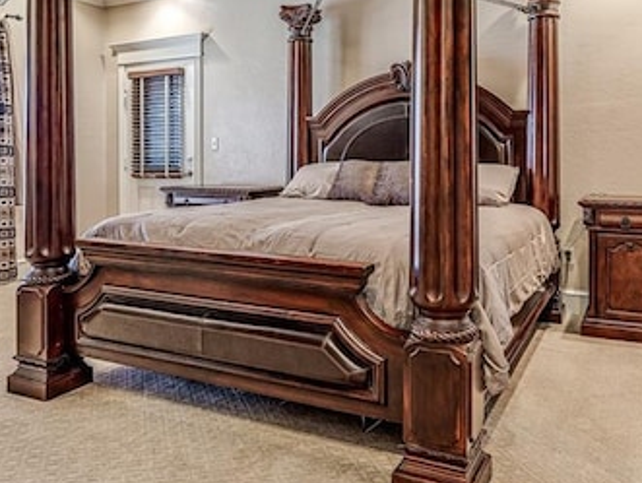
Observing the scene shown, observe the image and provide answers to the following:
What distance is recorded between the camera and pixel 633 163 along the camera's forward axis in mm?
4013

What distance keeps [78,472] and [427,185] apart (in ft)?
5.08

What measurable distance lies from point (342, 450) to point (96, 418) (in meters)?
1.06

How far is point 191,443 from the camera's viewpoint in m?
2.44

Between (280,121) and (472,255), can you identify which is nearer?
(472,255)

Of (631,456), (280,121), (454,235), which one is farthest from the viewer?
(280,121)

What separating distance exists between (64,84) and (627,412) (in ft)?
9.47

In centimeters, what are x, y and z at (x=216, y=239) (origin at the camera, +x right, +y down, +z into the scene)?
(-44, -2, 261)

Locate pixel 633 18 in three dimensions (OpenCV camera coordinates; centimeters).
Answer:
(210, -150, 387)

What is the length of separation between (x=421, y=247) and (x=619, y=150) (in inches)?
109

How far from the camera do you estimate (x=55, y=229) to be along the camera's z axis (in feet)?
9.38

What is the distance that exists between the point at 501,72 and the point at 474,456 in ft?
10.2

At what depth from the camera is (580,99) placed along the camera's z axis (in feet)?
13.5

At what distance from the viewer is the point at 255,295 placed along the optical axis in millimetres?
2470

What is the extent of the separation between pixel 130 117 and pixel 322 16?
2.43 metres

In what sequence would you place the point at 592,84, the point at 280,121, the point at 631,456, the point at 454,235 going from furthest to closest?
the point at 280,121, the point at 592,84, the point at 631,456, the point at 454,235

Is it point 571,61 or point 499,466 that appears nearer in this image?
point 499,466

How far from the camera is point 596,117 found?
4081 mm

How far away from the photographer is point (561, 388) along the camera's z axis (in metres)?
2.93

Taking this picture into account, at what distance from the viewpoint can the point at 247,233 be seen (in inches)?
101

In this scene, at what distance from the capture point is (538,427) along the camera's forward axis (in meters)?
2.53

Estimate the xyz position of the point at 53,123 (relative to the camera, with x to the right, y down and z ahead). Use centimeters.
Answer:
(-122, -55, 277)
